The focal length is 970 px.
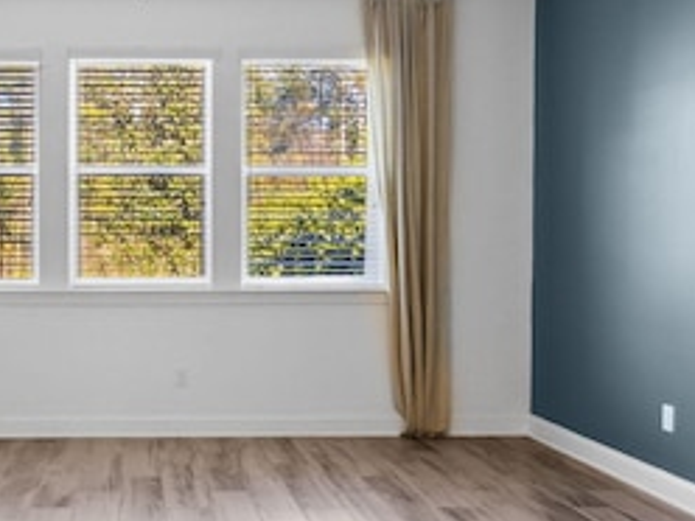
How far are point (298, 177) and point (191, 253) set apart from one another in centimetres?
77

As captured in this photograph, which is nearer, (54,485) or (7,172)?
(54,485)

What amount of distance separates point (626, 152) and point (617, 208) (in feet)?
0.89

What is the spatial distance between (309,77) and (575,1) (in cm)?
146

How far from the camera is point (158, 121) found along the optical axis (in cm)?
563

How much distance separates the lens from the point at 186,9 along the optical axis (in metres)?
5.62

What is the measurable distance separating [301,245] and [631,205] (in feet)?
5.90

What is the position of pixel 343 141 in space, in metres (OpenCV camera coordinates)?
(-0.05, -0.71, 5.91)

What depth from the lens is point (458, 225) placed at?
597 cm

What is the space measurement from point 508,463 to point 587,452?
41 cm

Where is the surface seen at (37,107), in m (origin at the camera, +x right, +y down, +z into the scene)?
(-1.79, -0.90, 5.44)

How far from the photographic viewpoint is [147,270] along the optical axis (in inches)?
222

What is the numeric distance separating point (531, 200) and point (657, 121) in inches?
53.8

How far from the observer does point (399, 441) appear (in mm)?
5716

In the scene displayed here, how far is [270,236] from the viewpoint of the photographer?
579 centimetres

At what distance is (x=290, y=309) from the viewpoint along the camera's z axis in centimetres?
577

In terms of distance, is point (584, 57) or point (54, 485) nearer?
point (54, 485)

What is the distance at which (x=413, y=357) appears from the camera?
5.80 m

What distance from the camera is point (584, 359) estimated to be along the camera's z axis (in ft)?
17.8

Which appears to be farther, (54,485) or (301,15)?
(301,15)

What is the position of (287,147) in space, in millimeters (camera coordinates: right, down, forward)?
(-371, -672, 5813)
